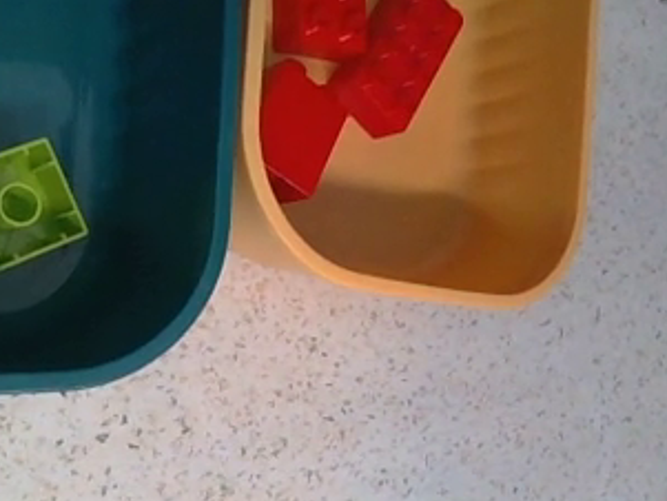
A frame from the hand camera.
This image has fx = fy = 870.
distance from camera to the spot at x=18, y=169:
26.8 centimetres
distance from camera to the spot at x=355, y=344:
36.4 centimetres
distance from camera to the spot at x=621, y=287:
47.8 centimetres
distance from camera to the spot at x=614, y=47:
48.6 centimetres
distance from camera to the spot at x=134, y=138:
29.3 centimetres
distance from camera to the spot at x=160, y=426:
30.9 centimetres
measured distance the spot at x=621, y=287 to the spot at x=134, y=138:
29.8 centimetres
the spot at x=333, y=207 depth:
35.9 centimetres
